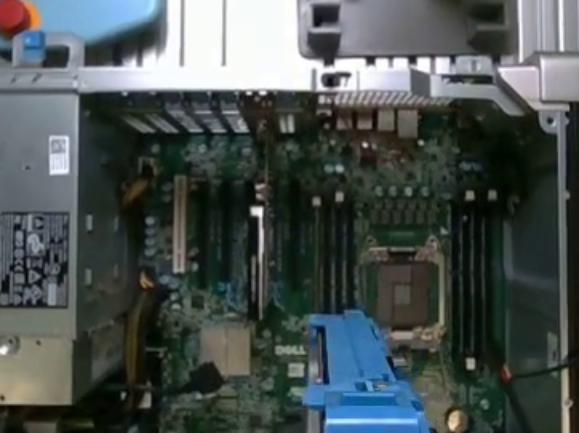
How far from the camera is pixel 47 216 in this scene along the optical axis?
1.388 feet

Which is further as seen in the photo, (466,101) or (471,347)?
(471,347)

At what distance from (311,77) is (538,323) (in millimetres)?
256

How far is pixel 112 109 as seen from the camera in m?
0.47

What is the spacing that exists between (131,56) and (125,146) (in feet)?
0.37

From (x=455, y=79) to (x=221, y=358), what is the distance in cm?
30.8

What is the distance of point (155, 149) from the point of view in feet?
1.87

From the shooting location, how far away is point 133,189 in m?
0.51

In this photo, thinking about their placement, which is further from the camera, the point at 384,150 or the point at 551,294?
the point at 384,150

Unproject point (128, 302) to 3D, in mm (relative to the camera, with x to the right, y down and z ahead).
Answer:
(-137, 74, 543)

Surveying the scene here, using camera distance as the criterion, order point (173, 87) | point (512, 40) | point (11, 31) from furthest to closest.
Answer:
point (512, 40) → point (11, 31) → point (173, 87)

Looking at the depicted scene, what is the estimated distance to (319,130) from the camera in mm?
566

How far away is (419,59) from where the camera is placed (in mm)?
592

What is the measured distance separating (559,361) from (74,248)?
334 millimetres

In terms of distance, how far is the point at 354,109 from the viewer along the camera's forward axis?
54.6 centimetres

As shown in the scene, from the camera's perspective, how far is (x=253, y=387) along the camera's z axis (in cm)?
56.6

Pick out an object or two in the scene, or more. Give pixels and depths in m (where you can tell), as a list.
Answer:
- grey power supply (27, 248): 0.423 m
- disk (362, 419)
- motherboard (277, 283)
- open computer case (543, 82): 0.415 m
- processor socket (410, 289): 0.563 m

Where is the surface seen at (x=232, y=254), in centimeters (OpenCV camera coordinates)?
(-5.1, 3.4, 56.7)
